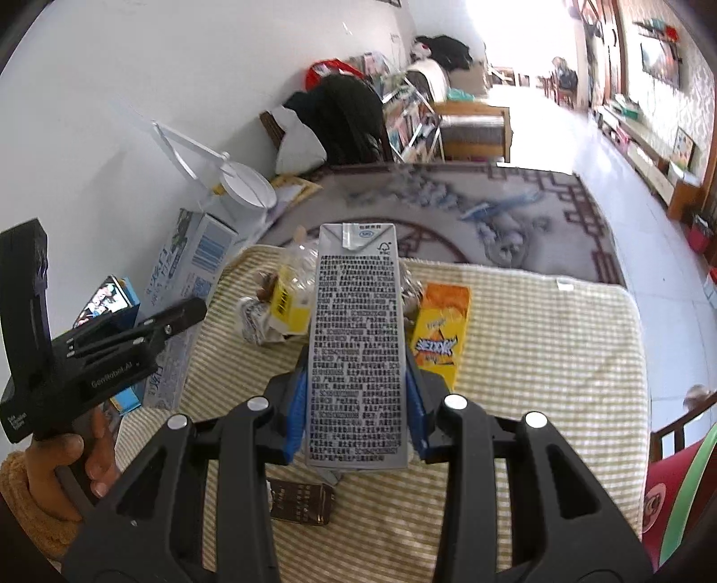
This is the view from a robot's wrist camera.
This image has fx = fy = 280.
How far does the milk carton located at 354,350 lie from the point of view of this shot? -> 103 mm
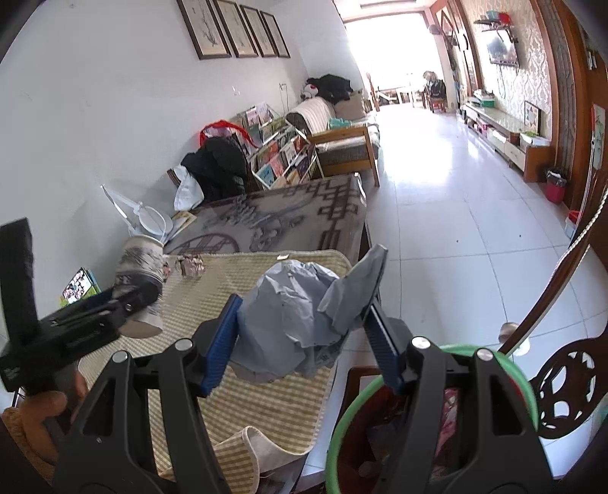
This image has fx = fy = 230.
How far does the crumpled grey-blue paper wad located at 292,319 lie from the point of view of this shot? -> 95 mm
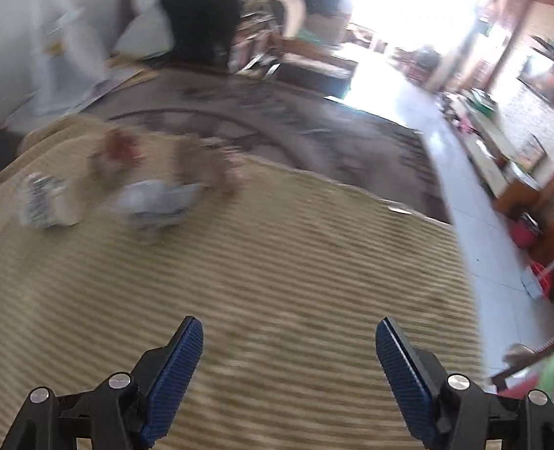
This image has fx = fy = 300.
How far does the spot at pixel 449,131 lie from the point of view of this shot? -> 3012 mm
